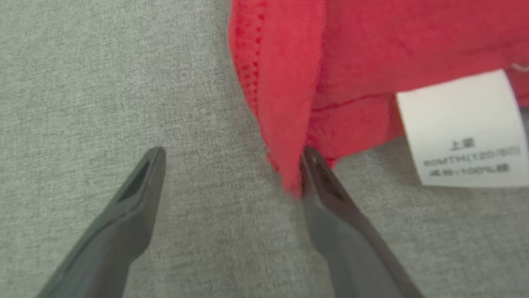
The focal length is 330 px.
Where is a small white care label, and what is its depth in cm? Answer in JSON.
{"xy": [460, 112], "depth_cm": 8.1}
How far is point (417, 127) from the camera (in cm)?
8.5
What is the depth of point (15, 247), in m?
0.108
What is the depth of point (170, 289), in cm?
9.7
